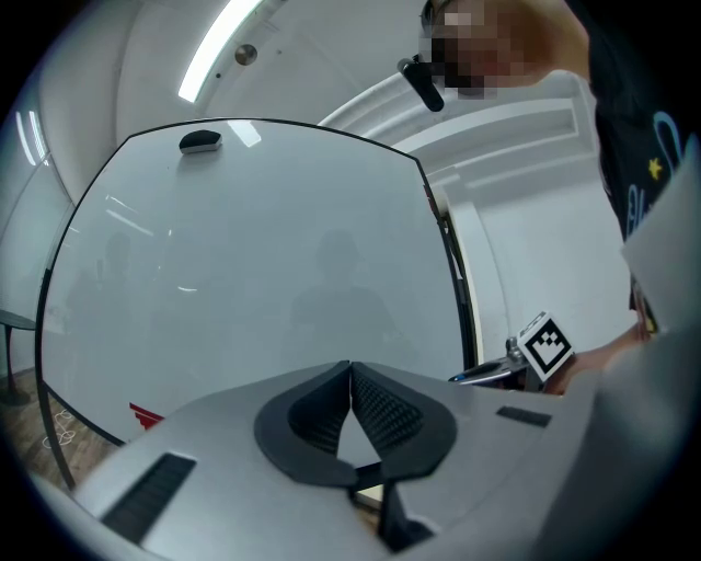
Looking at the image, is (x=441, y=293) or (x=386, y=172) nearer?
(x=441, y=293)

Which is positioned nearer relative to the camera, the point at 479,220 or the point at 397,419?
the point at 397,419

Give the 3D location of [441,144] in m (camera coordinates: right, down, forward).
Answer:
(0.520, -0.775, 0.710)

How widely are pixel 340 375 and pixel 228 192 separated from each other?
39.5 cm

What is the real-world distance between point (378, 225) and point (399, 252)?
8.0cm

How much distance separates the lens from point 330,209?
0.34m

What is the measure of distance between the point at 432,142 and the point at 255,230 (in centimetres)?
103.2

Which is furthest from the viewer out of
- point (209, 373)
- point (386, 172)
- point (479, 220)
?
point (479, 220)

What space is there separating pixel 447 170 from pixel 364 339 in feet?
3.19

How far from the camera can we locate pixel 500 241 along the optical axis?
57.8 cm

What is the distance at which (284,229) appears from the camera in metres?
0.30

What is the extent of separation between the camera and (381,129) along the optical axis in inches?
26.27

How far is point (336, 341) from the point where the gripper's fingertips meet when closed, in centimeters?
17.0

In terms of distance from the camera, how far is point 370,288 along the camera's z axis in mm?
318

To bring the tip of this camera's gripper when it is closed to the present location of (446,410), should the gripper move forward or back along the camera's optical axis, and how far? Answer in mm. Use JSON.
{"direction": "back", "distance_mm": 63}

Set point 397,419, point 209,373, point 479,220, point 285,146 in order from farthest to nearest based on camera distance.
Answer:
point 479,220 > point 285,146 > point 209,373 > point 397,419

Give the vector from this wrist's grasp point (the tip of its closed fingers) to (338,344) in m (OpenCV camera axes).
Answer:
(-0.027, 0.056, 0.159)

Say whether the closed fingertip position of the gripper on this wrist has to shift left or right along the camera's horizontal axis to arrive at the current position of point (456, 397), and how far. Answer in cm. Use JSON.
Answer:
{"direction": "right", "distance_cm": 3.7}

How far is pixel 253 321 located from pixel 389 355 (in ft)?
0.80

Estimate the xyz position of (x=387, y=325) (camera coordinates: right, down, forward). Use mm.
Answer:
(71, 88, 307)

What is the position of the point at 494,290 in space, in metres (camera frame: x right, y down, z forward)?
(0.570, 0.042, 0.533)

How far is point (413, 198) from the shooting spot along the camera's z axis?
451 mm

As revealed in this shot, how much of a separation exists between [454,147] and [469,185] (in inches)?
10.74

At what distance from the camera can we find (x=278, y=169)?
33.2 centimetres

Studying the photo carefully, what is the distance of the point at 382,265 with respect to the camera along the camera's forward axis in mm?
342

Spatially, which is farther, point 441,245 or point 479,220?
point 479,220

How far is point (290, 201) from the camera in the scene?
12.53 inches
